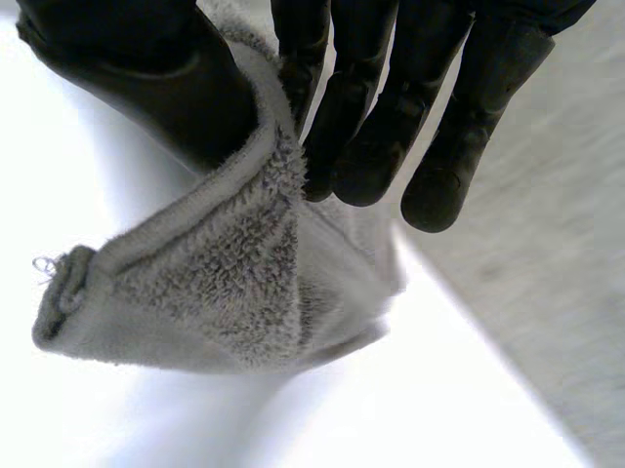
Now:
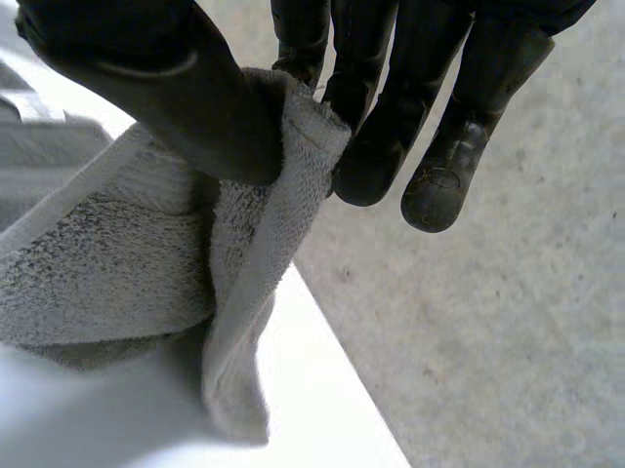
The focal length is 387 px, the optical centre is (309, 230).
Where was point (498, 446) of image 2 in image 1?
out of view
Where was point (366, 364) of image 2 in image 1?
[539, 376]
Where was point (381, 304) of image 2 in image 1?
[547, 302]
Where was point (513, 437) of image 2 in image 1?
out of view
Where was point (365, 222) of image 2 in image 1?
[508, 206]
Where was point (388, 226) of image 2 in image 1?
[540, 206]
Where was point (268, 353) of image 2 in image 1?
[420, 375]
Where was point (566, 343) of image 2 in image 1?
out of view
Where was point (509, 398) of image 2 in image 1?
out of view
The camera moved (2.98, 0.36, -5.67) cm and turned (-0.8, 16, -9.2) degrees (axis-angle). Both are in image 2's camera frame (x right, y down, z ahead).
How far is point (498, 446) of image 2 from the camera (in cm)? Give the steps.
Match in image 1: out of view, so can't triangulate
Estimated depth ≈ 56.6 cm
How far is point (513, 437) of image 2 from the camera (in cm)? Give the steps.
Match in image 1: out of view, so can't triangulate
Estimated depth ≈ 55.9 cm
